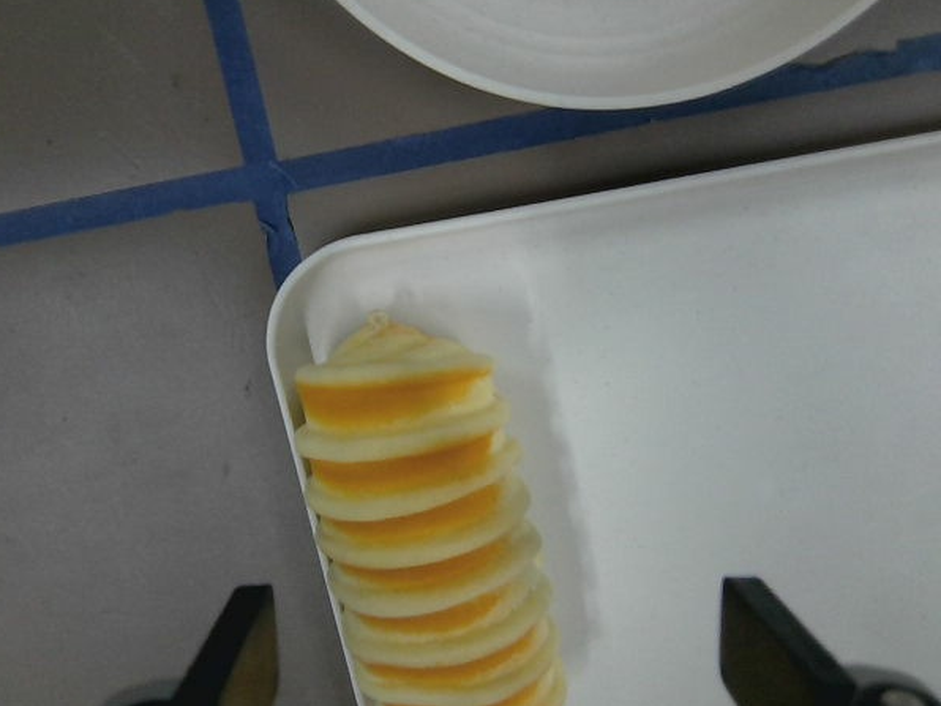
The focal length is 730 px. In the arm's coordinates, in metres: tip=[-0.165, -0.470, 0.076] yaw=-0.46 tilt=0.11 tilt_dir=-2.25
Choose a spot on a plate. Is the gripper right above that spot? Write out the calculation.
Plate: at (714, 345)
Spot straight below the gripper: (485, 501)
Offset right in the image ≈ 0.073 m
Offset up in the image ≈ 0.036 m
Image right, in the arm's axes = (cos(yaw), sin(yaw)) = (cos(-0.46), sin(-0.46)) = (0.896, -0.444)
Image up, in the arm's axes = (-sin(yaw), cos(yaw)) = (0.444, 0.896)
Move = offset right × image right + offset up × image up = 0.073 × (0.896, -0.444) + 0.036 × (0.444, 0.896) = (0.081, 0.000) m
Target = tip + move = (-0.165, -0.470) + (0.081, 0.000) = (-0.084, -0.470) m
Length of the move = √(0.081² + 0.000²) = 0.081 m
Lined up (within 0.02 m)? 0.081 ≥ 0.02, so no
